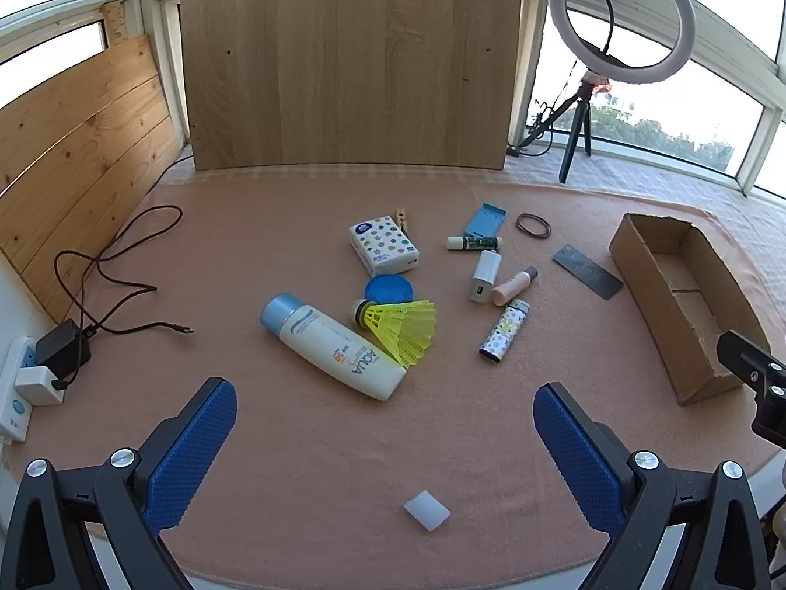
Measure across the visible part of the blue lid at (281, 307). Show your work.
True span: about 4.1 cm
Endpoints: (265, 328), (292, 296)
Apparent span = sqrt((292 - 265)^2 + (328 - 296)^2) = 42 px
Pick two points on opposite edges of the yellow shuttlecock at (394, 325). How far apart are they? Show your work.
True span: about 4.8 cm
Endpoints: (394, 304), (394, 358)
Apparent span = 358 - 304 = 54 px
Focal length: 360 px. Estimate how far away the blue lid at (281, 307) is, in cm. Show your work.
Depth = focal length * true span / apparent span = 360 * 4.1 / 42 = 35.1 cm
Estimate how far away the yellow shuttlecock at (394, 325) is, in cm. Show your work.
Depth = focal length * true span / apparent span = 360 * 4.8 / 54 = 32.0 cm
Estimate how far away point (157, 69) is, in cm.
50.7
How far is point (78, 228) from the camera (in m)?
0.364
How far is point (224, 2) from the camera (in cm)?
41.0
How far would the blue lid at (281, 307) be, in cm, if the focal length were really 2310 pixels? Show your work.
Depth = focal length * true span / apparent span = 2310 * 4.1 / 42 = 225.5 cm
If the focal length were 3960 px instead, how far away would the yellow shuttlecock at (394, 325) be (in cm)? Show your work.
Depth = focal length * true span / apparent span = 3960 * 4.8 / 54 = 352.0 cm
